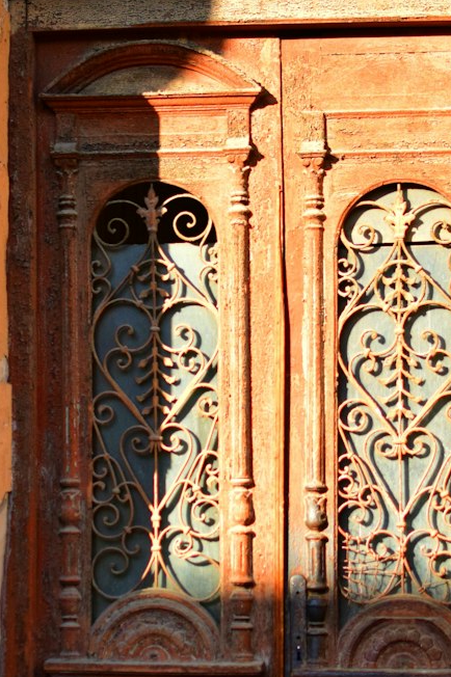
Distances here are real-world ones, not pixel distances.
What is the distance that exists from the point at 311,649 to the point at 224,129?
5.34ft

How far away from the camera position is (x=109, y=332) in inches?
210

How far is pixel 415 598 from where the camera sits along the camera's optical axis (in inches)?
202

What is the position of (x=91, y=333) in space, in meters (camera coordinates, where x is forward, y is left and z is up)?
(5.31, 0.42, 0.02)

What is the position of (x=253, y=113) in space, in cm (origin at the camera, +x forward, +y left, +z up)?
(531, -9, 71)

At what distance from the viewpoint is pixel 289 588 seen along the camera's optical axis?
5182 millimetres

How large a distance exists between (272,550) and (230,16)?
1670 mm

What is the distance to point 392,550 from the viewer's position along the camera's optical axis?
16.9 ft

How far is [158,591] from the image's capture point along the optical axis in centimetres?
523

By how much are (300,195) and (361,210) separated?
7.6 inches

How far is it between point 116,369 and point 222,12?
46.1 inches

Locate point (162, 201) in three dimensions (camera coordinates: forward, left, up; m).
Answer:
(5.35, 0.20, 0.43)

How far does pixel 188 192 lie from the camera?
5322 mm

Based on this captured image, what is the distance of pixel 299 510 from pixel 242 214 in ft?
3.05

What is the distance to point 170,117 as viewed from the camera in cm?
535

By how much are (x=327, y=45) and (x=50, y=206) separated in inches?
40.1

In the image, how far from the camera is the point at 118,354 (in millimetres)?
5314

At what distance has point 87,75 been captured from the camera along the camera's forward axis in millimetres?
5382
